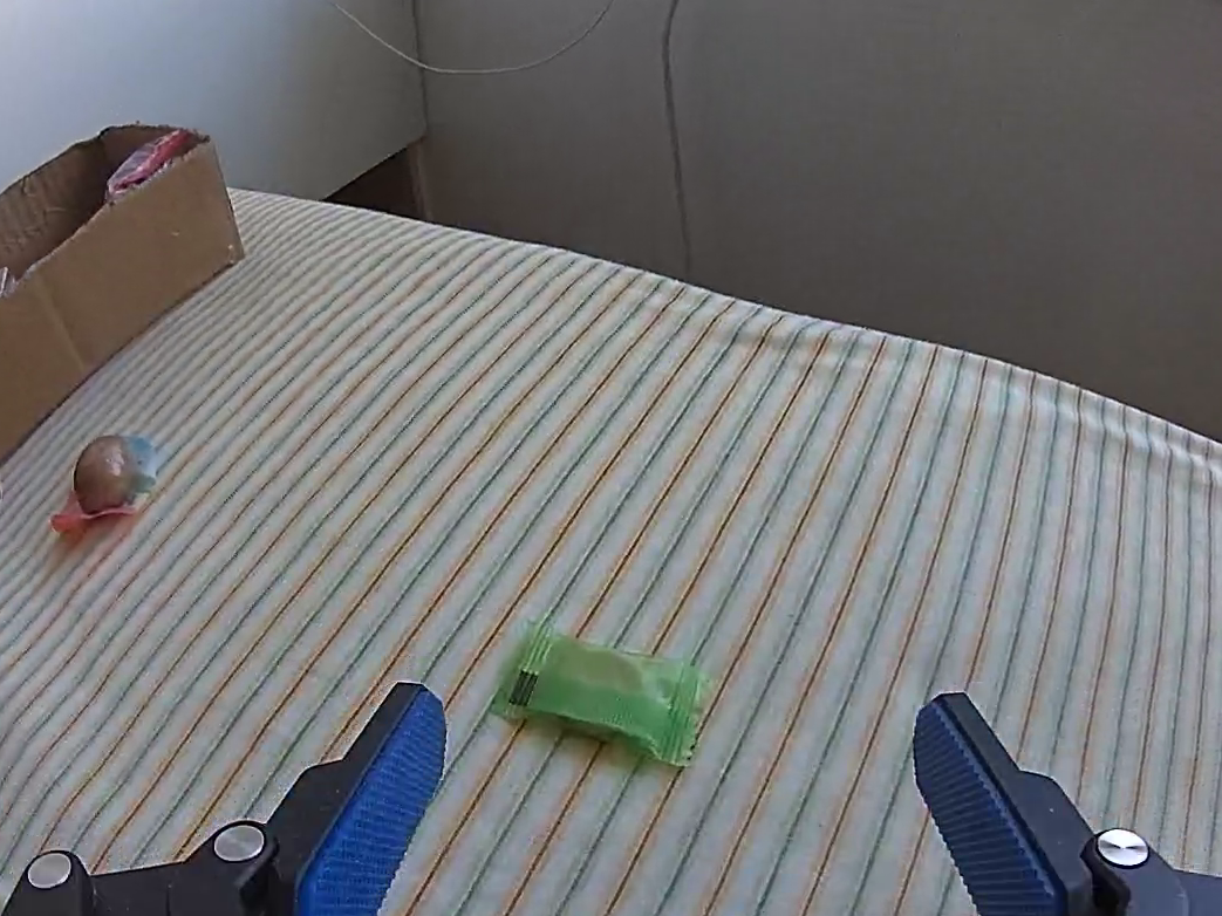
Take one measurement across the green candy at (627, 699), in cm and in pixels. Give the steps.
Real size ≈ 4.7 cm
Edge pixels: (510, 659), (699, 724)
Apparent size = √((699 − 510)² + (724 − 659)²) = 200 px
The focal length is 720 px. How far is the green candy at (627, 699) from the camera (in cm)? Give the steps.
Depth = focal length × real size ÷ apparent size = 720 × 4.7 ÷ 200 = 16.9 cm
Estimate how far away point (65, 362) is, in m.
0.214
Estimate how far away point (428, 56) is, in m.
0.591
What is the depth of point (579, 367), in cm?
23.4
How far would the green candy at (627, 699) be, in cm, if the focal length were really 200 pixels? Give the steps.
Depth = focal length × real size ÷ apparent size = 200 × 4.7 ÷ 200 = 4.7 cm
